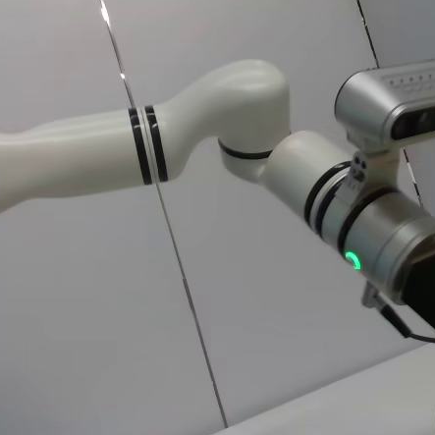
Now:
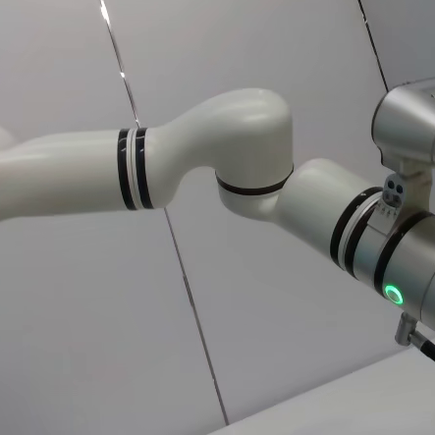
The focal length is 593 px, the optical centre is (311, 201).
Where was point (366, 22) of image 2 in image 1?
[366, 25]
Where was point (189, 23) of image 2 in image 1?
[188, 25]
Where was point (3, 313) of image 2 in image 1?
[1, 315]
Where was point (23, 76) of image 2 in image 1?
[22, 77]
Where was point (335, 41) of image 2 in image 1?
[334, 44]
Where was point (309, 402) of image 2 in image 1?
[308, 404]
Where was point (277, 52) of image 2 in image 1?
[276, 55]
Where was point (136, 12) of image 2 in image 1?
[136, 14]
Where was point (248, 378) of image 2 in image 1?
[247, 380]
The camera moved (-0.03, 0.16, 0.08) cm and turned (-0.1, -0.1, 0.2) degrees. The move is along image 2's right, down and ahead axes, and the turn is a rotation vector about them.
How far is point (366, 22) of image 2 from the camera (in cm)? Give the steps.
In image 1: (366, 25)
Lens distortion: small
Corrected for the turn = (366, 25) rotated by (0.1, 0.1, -0.2) degrees = (366, 24)
Parallax in y = 24 - 22 = 2 px, too small to triangulate
Depth ≈ 98.0 cm
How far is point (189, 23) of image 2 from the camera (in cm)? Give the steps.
In image 1: (188, 25)
Lens distortion: small
Corrected for the turn = (188, 25) rotated by (0.1, 0.1, -0.2) degrees = (188, 24)
Parallax in x = 188 - 189 = -1 px, too small to triangulate
Depth ≈ 87.8 cm
